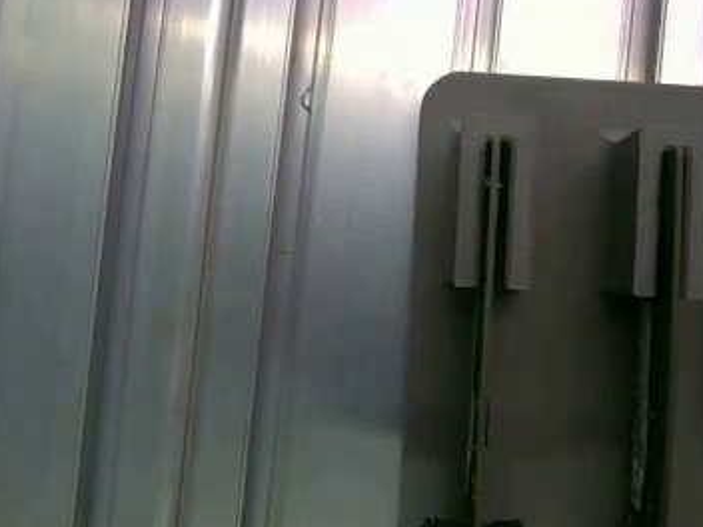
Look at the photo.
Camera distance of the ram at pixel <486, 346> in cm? 16.6
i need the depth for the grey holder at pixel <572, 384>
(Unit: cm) 17.7
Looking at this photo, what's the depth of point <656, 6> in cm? 18.5
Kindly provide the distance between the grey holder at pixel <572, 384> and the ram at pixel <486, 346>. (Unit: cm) 2.6
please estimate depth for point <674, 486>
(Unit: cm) 17.4
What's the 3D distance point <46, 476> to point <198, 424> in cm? 3.8
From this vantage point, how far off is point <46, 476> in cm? 19.4
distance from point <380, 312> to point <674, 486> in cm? 7.9
